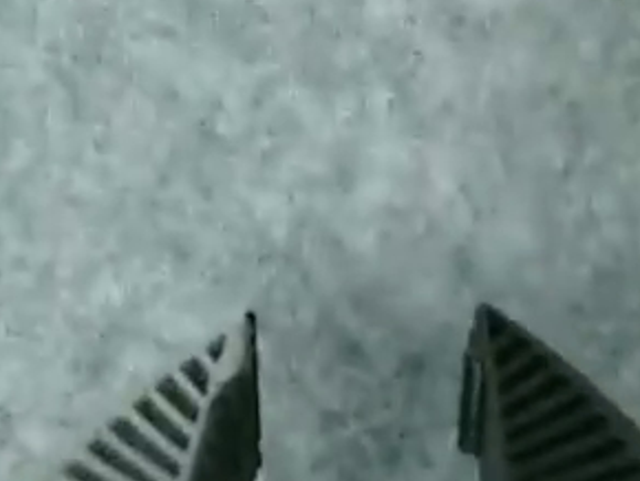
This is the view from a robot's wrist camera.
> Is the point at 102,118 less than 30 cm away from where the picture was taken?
yes
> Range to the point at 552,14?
I'd estimate 17.5 cm.
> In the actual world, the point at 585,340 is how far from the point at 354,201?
My estimate is 4.7 cm.
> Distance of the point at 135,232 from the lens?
It's 17.6 cm away.
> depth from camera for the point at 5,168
Looks like 17.8 cm.
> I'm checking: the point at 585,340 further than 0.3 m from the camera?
no
